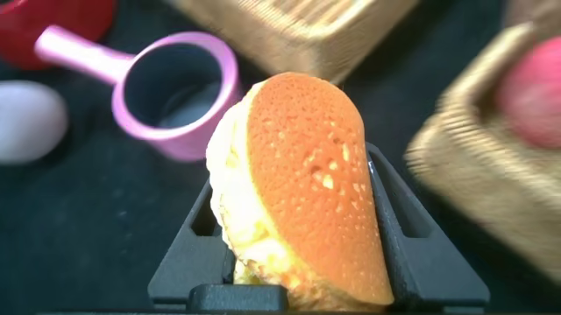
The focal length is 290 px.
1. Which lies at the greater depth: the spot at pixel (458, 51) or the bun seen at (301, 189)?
Looks like the spot at pixel (458, 51).
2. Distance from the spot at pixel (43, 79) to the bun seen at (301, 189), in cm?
Roughly 33.3 cm.
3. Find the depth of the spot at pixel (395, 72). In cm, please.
Estimated at 25.1 cm.
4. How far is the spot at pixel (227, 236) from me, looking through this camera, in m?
It's roughly 0.080 m from the lens.
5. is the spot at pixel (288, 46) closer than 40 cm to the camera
yes
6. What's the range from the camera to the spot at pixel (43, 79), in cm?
Its depth is about 28.6 cm.
